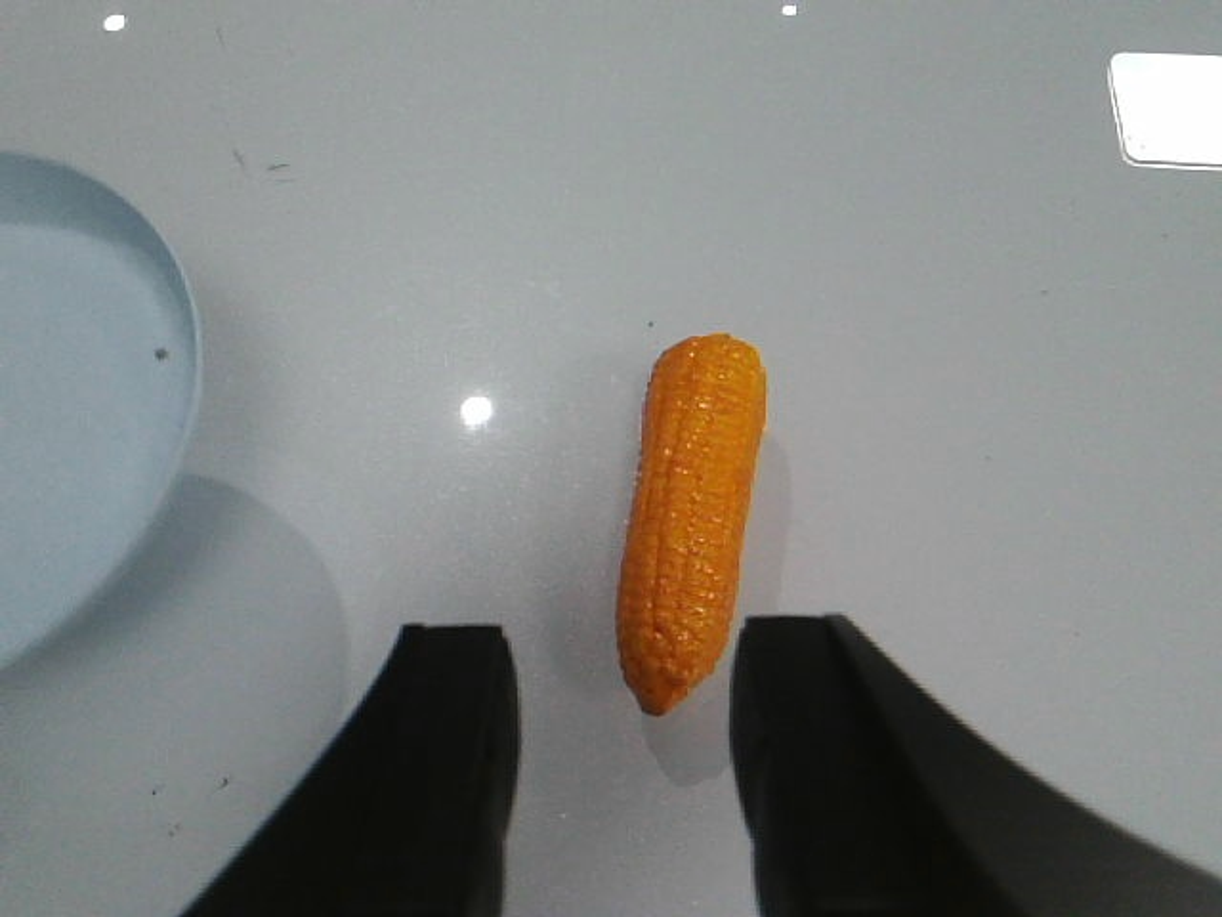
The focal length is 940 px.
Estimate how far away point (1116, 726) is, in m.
0.309
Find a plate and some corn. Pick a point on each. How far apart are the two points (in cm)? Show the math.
Plate: pixel (100, 323), depth ≈ 37.7 cm
Corn: pixel (701, 421), depth ≈ 32.2 cm
Difference in the image plane ≈ 23.7 cm
Depth difference = 37.7 - 32.2 = 5.5 cm
Distance = sqrt(difference in the image plane^2 + depth difference^2) = sqrt(23.7^2 + 5.5^2) = 24.3 cm
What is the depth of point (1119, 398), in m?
0.367
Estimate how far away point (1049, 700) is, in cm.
31.4
